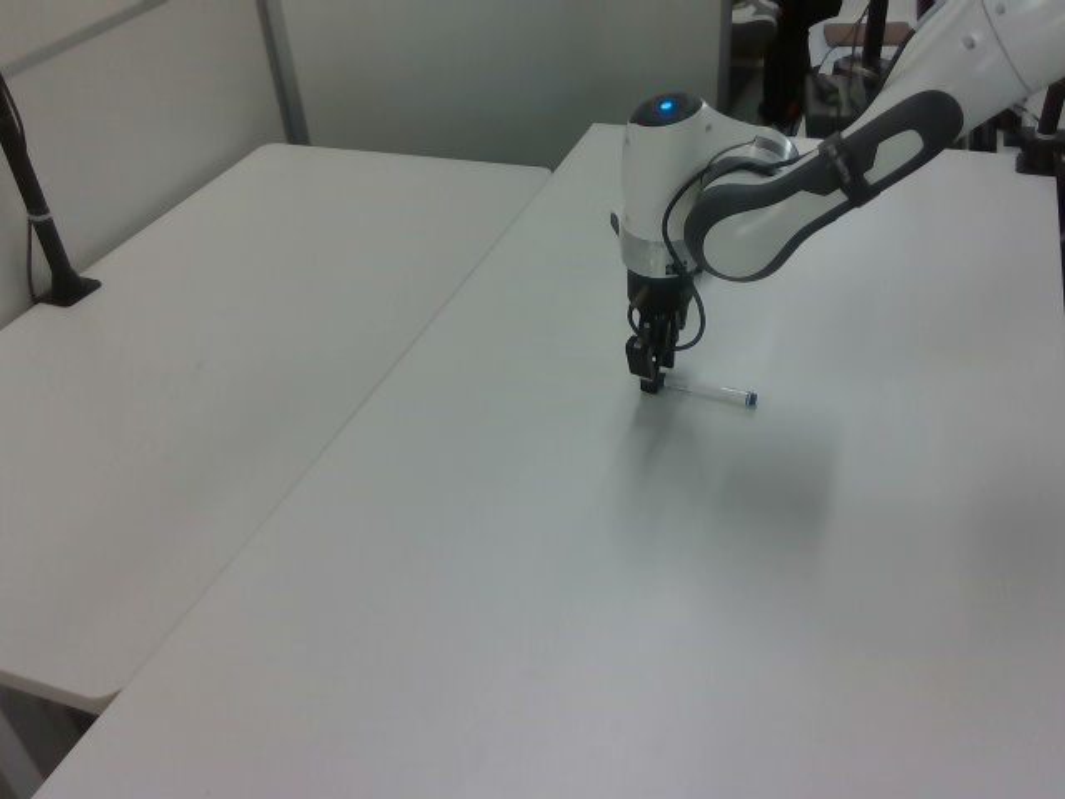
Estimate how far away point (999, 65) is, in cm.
83.2
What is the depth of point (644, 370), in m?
1.162
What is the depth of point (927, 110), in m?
0.842
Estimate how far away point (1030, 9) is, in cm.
80.6
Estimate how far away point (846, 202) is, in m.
0.896
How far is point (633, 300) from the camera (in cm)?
112.8
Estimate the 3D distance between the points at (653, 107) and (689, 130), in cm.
4.7
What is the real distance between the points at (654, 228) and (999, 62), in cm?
34.6
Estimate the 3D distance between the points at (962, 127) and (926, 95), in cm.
4.6
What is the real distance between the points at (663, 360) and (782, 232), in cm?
35.0
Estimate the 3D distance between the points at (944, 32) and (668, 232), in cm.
31.2
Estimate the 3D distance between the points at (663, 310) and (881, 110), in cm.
33.1
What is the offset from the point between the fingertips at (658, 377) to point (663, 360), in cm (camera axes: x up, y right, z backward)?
2.1, 0.8, -1.1
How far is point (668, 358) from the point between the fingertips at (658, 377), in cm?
2.7
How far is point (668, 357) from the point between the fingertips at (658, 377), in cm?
2.8
